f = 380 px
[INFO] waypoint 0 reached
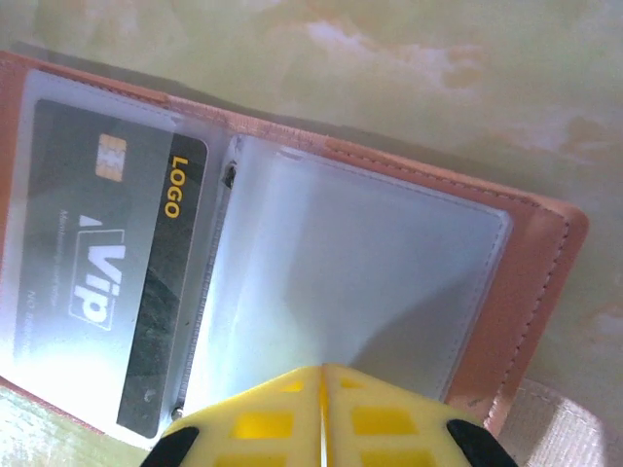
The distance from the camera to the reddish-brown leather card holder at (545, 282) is 84 mm.
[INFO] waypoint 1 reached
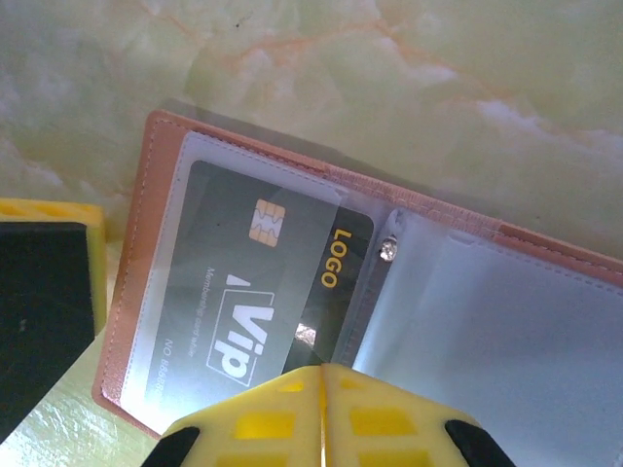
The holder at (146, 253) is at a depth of 121 mm.
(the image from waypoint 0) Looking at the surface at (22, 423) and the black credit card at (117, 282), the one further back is the surface at (22, 423).
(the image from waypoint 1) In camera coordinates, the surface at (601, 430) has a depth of 87 mm.
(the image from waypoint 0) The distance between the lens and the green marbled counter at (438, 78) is 86 mm.
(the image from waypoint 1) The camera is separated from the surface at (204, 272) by 112 mm.
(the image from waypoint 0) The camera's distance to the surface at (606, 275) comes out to 83 mm.
